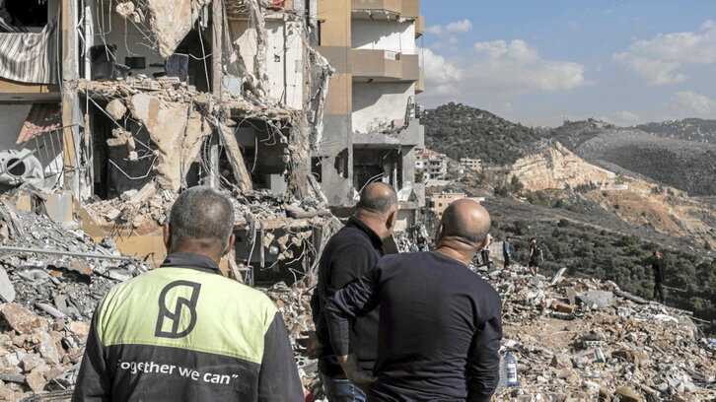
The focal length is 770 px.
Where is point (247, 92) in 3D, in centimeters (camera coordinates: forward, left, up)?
(2092, 300, 295)

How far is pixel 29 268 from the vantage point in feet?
35.2

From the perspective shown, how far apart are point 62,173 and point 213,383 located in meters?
14.9

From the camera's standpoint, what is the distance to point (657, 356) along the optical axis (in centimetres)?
1222

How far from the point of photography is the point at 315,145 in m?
25.0

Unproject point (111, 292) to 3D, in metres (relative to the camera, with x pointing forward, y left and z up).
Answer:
(2.55, 0.81, -0.30)

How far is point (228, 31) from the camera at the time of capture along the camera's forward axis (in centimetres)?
2022

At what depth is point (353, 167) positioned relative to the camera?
112ft

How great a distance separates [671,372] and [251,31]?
15.5 m

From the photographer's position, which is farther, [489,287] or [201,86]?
[201,86]

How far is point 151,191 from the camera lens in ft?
54.3

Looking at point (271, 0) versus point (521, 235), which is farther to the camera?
point (521, 235)

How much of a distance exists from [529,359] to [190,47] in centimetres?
1369

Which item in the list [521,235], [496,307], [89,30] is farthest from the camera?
[521,235]

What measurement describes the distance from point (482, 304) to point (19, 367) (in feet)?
20.0

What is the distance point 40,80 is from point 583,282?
14.1 meters

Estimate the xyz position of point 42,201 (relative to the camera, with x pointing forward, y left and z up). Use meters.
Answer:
(13.66, 5.57, -0.01)

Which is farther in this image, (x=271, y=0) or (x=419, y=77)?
(x=419, y=77)

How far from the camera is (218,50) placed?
1878 centimetres

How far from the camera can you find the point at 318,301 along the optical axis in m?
4.62

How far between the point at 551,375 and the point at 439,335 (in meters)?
6.50

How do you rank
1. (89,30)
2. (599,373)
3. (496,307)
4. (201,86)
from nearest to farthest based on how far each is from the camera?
(496,307)
(599,373)
(89,30)
(201,86)

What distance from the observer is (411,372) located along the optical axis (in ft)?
10.6
